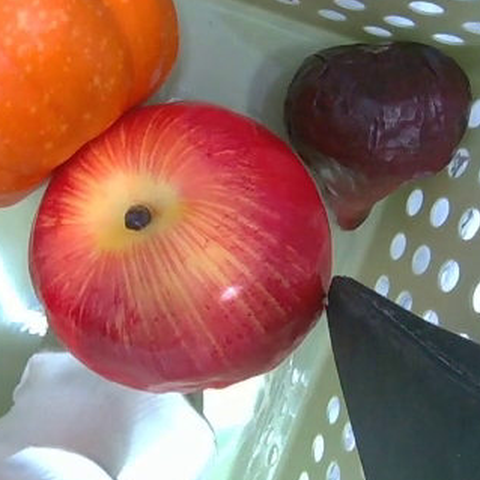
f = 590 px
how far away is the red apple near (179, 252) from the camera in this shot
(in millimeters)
Its depth is about 126 millimeters.

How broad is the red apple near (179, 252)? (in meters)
It measures about 0.071 meters.

